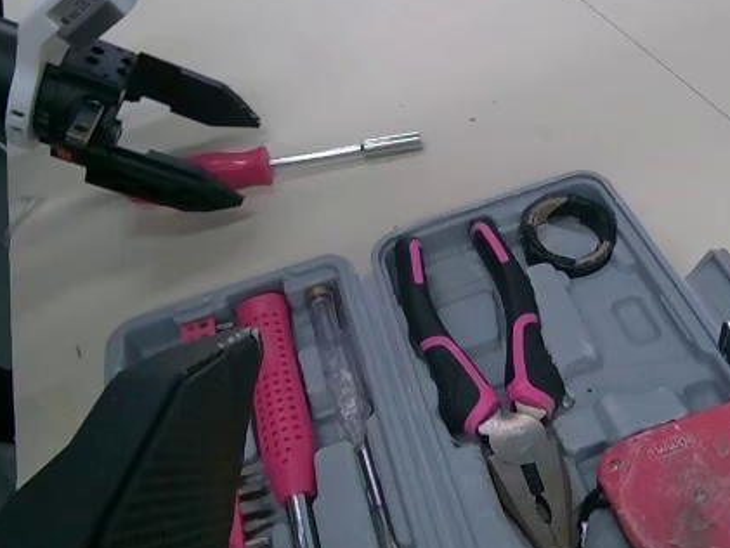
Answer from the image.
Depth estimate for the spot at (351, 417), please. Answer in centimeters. 27.6 cm.
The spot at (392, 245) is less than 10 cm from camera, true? No.
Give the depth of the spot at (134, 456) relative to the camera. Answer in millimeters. 66 mm.
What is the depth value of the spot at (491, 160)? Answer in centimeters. 37.8 cm.
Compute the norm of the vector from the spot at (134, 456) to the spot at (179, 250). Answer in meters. 0.334 m.
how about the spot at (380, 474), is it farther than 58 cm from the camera No.
